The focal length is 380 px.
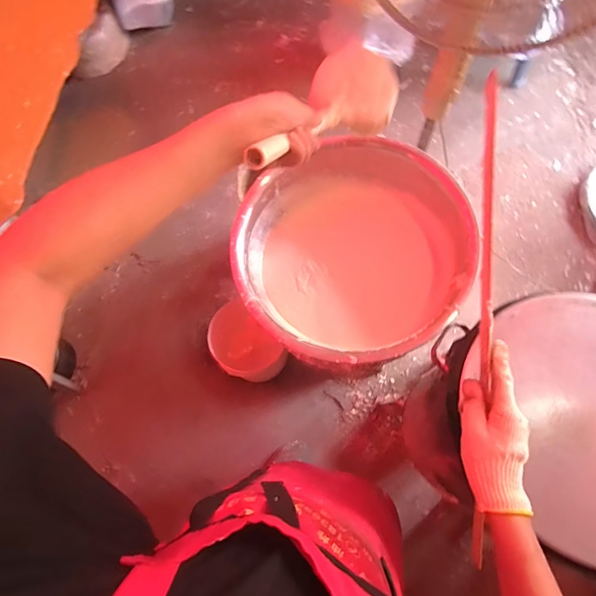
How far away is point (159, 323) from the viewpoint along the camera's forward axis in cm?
144.7

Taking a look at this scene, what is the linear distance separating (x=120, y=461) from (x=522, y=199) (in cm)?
188.7

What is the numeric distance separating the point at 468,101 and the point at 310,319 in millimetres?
1465

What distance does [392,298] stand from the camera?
0.939 meters

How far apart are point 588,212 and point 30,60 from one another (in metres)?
2.138

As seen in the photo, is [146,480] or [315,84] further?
[146,480]

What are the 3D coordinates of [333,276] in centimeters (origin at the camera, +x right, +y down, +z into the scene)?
(9.6, -5.7, 100.9)

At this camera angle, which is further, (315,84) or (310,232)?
(310,232)

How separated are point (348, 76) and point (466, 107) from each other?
1.540 metres

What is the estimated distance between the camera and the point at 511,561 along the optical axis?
36.0cm

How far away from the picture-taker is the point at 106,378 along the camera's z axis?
141.8 centimetres

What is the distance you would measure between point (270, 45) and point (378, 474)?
7.029 feet

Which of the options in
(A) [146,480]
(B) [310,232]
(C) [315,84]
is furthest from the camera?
(A) [146,480]

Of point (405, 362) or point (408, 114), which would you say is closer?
point (405, 362)

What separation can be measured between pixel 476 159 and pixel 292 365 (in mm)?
1232

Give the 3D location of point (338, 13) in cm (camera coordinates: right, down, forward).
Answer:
(16.2, -115.1, 152.2)

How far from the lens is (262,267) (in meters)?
0.943

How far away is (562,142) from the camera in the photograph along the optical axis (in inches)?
66.49

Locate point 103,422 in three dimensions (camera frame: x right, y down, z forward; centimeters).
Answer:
(-71.6, 45.9, 138.5)

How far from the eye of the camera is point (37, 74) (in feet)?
4.117

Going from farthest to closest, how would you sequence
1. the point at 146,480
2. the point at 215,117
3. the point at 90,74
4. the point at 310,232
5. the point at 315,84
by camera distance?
the point at 90,74 → the point at 146,480 → the point at 310,232 → the point at 315,84 → the point at 215,117

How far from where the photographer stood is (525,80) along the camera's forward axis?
5.900 feet

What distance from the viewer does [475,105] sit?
1711 mm
